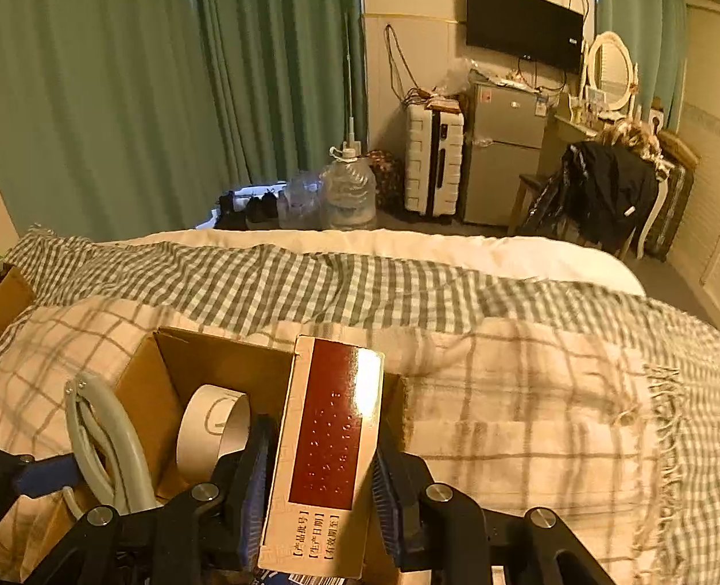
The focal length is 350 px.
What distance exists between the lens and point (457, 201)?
6.227 feet

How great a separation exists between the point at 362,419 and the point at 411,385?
0.205 metres

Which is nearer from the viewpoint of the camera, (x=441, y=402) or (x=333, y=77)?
(x=441, y=402)

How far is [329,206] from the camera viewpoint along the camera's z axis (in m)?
1.663

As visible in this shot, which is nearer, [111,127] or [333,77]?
[111,127]

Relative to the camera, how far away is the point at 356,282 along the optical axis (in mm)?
419

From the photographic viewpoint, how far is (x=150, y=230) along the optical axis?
1357mm

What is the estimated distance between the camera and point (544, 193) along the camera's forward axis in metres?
1.139

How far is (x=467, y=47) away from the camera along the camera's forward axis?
1598 mm

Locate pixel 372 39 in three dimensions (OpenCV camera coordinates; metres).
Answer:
(0.117, -1.448, 1.640)

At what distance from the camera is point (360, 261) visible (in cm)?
46.5

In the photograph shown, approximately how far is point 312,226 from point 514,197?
1.110 meters

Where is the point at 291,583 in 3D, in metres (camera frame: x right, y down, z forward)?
(-0.031, 0.149, 0.134)

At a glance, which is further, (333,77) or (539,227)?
(333,77)

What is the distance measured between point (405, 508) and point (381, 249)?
54.9cm

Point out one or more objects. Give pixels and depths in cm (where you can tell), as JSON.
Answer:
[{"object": "green checked cover", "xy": [263, 281], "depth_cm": 43.1}, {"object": "bed", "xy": [522, 407], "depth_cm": 26.7}, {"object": "large water jug", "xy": [348, 190]}, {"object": "green curtains", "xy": [120, 92], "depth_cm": 100.6}]

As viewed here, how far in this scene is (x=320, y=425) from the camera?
98mm

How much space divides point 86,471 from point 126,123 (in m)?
1.483
